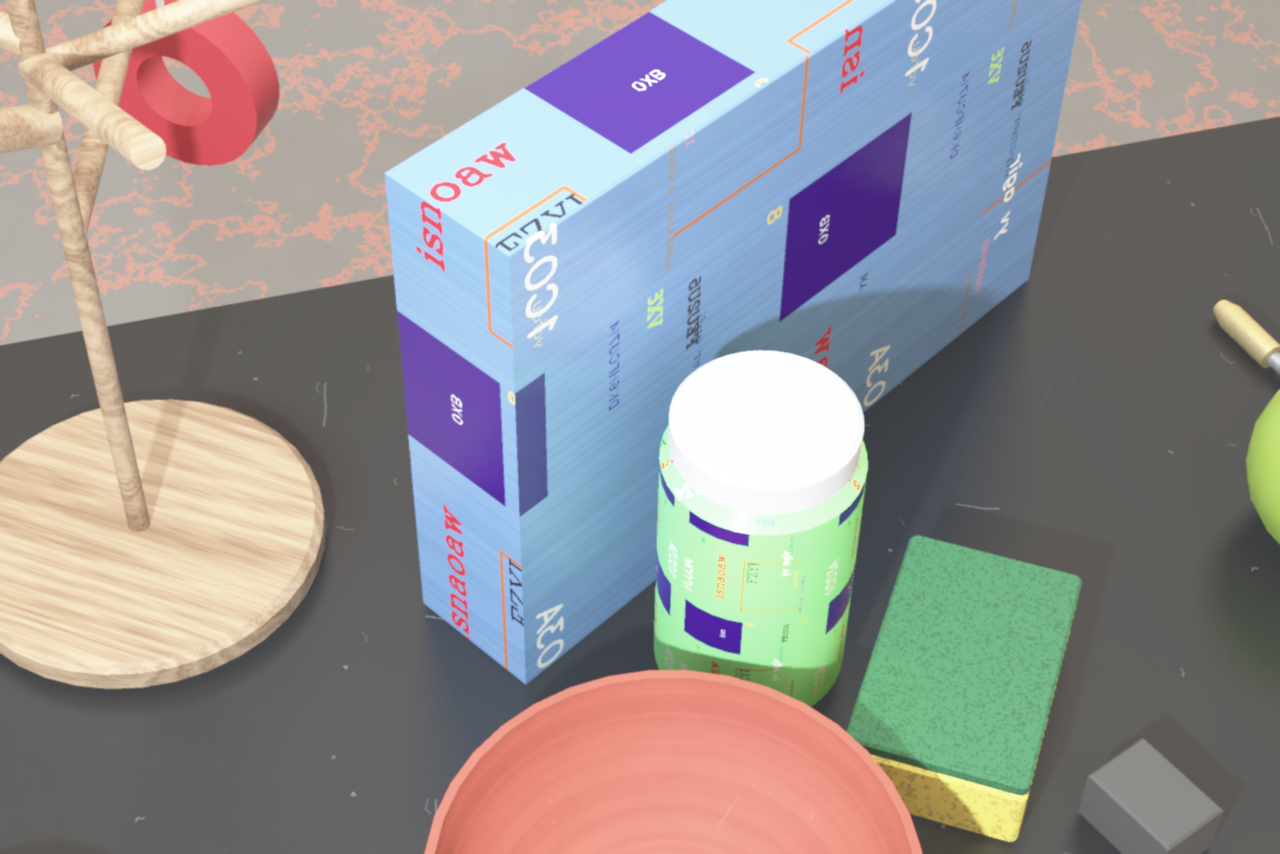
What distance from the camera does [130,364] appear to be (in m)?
0.893

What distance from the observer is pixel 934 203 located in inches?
32.60

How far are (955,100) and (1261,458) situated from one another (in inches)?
6.79

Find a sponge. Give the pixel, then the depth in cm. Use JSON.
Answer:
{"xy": [965, 683], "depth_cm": 74.4}

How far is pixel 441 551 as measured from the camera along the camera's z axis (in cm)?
77.3

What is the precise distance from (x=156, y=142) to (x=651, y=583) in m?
0.300

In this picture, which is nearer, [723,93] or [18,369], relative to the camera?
[723,93]

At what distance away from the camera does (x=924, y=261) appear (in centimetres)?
84.8

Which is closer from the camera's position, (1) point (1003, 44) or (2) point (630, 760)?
(2) point (630, 760)

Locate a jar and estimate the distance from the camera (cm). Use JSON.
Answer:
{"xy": [759, 522], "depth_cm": 69.3}

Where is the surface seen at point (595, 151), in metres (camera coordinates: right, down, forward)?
(-0.014, -0.084, 0.668)

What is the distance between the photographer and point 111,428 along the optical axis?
772mm

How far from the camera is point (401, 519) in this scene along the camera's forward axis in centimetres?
83.7

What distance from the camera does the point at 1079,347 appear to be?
908mm

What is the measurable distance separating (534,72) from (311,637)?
63.94 inches

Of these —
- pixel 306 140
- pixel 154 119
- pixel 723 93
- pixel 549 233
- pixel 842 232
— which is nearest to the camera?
pixel 549 233

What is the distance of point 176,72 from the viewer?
2.346 m

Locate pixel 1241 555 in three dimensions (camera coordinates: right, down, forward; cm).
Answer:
(22.8, 4.9, 83.0)

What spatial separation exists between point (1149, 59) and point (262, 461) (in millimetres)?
1749
